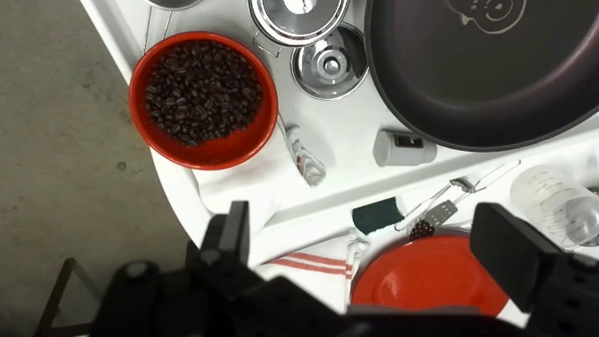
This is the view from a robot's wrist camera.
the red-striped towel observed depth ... 616 mm
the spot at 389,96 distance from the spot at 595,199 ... 303 mm
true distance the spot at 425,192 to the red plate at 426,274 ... 150 mm
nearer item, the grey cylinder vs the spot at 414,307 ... The grey cylinder
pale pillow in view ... No
